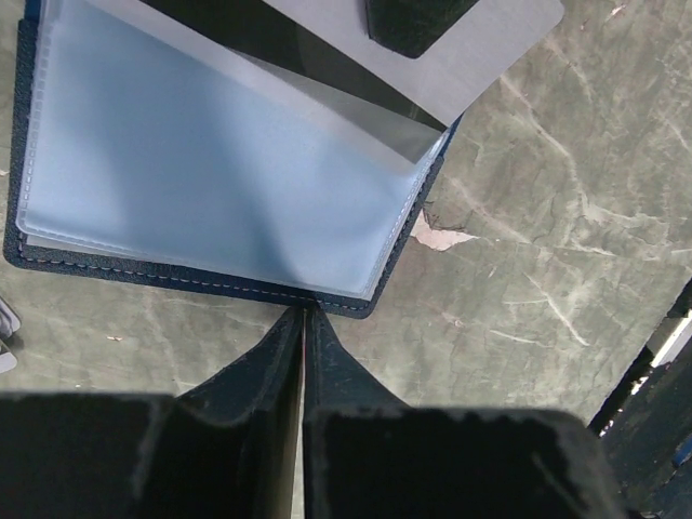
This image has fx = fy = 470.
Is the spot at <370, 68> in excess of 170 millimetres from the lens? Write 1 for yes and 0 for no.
0
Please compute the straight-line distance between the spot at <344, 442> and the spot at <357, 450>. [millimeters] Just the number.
1
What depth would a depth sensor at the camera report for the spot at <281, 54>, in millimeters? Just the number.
101
